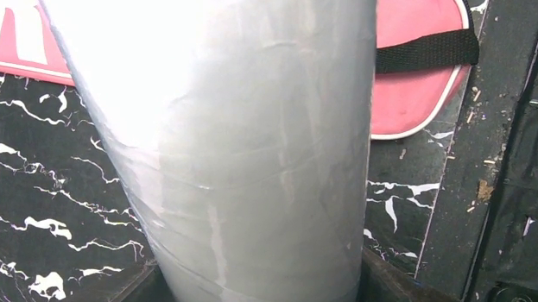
[INFO] the tube seen at x=224, y=80 range from camera (centimeters): 6.3
[INFO] the tube seen at x=224, y=80 lateral offset from jaws (centimeters; positive means left): +0.6
